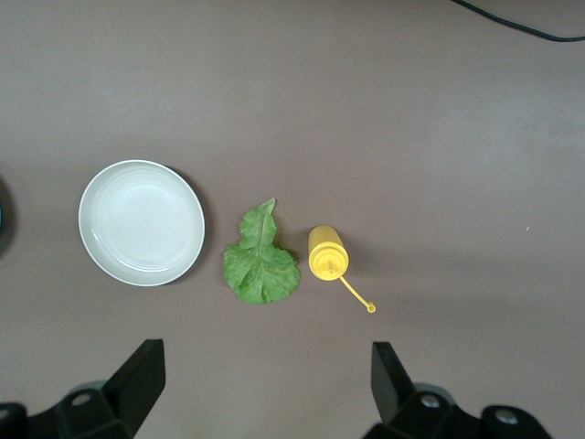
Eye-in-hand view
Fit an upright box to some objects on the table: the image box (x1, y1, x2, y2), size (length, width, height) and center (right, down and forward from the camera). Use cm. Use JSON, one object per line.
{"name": "yellow squeeze bottle", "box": [309, 225, 376, 313], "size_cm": [10.0, 4.6, 15.5], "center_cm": [5.7, 5.9, 48.7]}
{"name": "green lettuce leaf", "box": [224, 198, 300, 304], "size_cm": [15.1, 11.0, 2.2], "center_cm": [-5.7, 6.1, 55.9]}
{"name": "white plate", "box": [79, 160, 205, 286], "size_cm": [19.3, 19.2, 2.1], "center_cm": [-23.6, 0.8, 55.9]}

